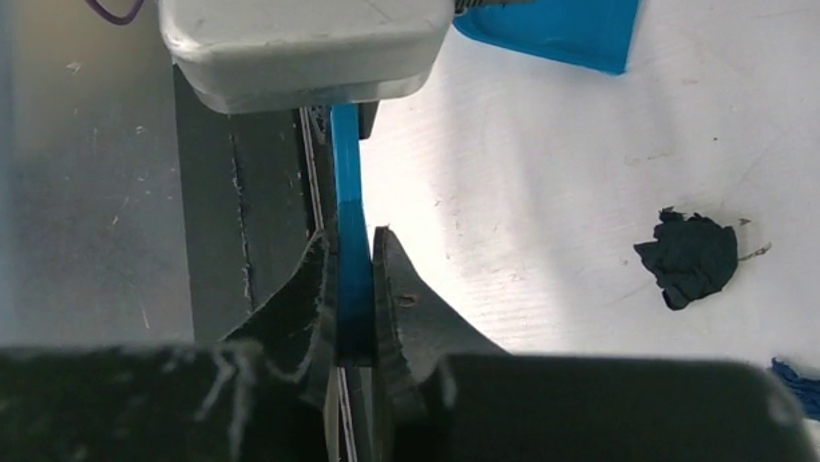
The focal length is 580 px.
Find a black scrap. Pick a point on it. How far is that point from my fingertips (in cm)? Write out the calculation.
Where the fingertips would meet: at (355, 243), depth ≈ 14.9 cm
Black scrap: at (690, 256), depth ≈ 27.6 cm
Ahead = object depth - fingertip depth = 27.6 - 14.9 = 12.7 cm
Right of the fingertips ≈ 16.2 cm
Down from the fingertips ≈ 2.2 cm
Total distance = √(ahead² + right² + down²) = √(12.7² + 16.2² + 2.2²) = 20.7 cm
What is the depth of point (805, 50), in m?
0.282
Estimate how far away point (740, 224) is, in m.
0.289
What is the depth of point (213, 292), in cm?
47.2
